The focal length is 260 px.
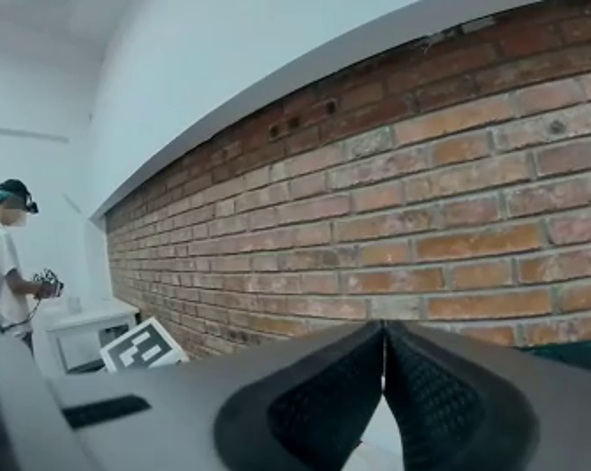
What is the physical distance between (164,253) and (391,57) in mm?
1270

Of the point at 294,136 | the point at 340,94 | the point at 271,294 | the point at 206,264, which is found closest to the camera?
the point at 340,94

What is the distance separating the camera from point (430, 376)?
0.076m

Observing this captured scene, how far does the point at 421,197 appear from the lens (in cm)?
46.0

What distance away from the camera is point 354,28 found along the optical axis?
37.4 centimetres

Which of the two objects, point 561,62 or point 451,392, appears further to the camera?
point 561,62

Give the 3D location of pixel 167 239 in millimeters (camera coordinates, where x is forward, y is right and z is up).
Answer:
(1273, -595, -30)

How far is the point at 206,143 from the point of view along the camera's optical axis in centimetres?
98.8

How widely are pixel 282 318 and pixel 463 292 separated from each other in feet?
1.618

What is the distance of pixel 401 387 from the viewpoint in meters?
0.095

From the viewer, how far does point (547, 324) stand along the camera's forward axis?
12.55 inches

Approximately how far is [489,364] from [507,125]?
1.521 feet

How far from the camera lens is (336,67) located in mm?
498

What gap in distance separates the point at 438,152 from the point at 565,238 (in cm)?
27.8

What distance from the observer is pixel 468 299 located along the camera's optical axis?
16.35 inches

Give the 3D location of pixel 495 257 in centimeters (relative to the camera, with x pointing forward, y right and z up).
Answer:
(37.6, 33.7, -5.0)

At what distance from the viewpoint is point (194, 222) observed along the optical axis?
1070mm

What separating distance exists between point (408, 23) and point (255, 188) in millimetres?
587

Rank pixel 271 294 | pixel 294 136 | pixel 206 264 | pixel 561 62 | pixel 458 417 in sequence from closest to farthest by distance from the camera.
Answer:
pixel 458 417 → pixel 561 62 → pixel 294 136 → pixel 271 294 → pixel 206 264

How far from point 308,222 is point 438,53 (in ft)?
1.595

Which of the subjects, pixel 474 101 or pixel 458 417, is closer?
pixel 458 417

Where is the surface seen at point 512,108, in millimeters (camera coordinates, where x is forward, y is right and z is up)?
(320, 365, 218)

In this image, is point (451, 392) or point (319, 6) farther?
point (319, 6)
